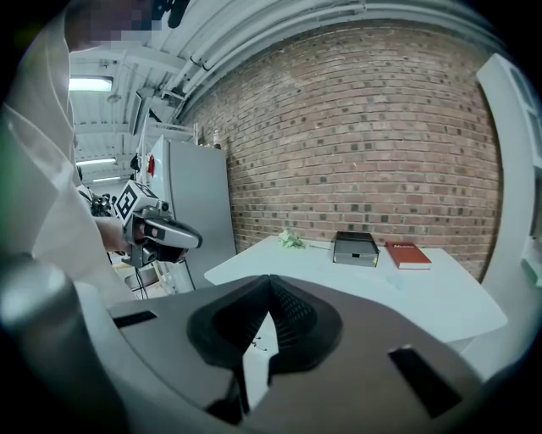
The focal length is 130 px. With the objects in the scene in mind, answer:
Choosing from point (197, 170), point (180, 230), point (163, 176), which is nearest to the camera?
point (180, 230)

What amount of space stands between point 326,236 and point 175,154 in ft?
3.716

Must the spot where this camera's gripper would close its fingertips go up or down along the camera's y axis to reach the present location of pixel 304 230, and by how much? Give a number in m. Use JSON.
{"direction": "down", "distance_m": 0.061}

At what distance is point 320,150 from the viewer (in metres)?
0.722

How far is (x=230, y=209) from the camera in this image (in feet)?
4.064

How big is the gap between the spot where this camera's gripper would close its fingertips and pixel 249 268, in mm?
525

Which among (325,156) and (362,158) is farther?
(325,156)

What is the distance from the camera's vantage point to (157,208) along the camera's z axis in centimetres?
21.1

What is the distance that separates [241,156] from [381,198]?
1075 mm

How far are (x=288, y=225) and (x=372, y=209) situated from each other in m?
0.558

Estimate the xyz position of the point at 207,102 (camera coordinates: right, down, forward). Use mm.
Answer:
(-802, -1386, 1190)

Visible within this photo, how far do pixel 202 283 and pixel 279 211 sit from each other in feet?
2.769

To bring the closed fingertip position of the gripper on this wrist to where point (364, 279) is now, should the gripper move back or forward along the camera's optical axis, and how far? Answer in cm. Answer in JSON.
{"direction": "forward", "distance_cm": 29.6}

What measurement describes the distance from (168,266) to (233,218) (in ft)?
2.426

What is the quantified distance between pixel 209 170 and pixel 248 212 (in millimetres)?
474

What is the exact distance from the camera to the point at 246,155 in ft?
3.358

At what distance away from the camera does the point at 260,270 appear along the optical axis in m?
0.553

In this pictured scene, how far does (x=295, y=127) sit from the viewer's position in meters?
0.769

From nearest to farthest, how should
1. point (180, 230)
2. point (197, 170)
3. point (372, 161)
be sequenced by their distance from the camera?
point (180, 230)
point (372, 161)
point (197, 170)

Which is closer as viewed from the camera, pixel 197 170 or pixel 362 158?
pixel 362 158

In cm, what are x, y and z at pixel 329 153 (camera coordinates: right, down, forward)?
(34.7, -36.2, 69.7)

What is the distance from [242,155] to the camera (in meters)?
1.043

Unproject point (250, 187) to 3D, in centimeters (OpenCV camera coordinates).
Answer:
(-18.7, -21.9, 105.9)

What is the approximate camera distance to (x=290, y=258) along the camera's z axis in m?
0.637

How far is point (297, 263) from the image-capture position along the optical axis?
0.591 metres

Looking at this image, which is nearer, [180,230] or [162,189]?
[180,230]

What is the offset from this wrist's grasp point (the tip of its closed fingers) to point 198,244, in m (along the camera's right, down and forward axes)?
(-0.120, 0.000, 0.093)
